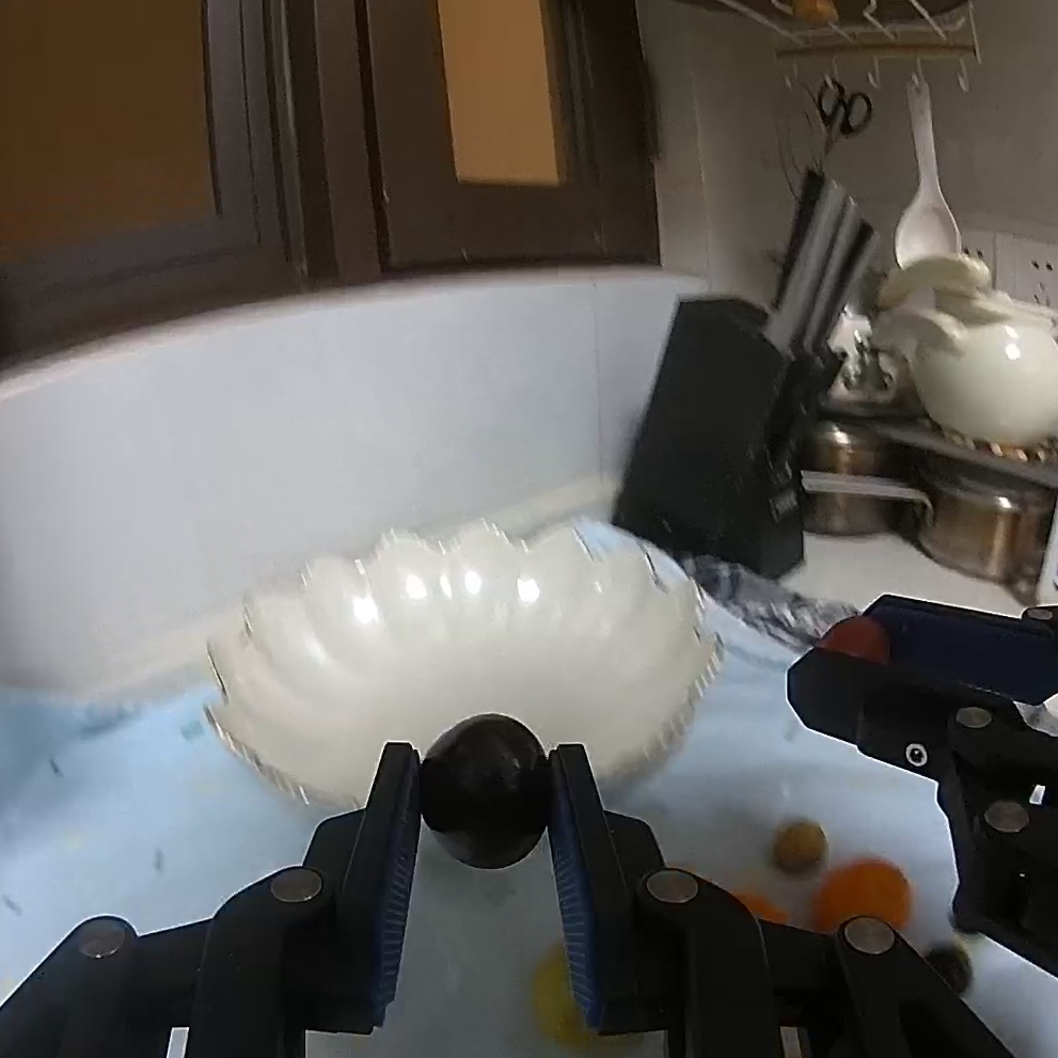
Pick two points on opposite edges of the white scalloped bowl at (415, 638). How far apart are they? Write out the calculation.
Real size ≈ 27.1 cm
Opposite edges: (219, 684), (713, 637)
Apparent size = sqrt((713 - 219)^2 + (684 - 637)^2) = 496 px
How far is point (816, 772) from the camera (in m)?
0.31
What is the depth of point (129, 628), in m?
0.39
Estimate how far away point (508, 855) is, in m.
0.12
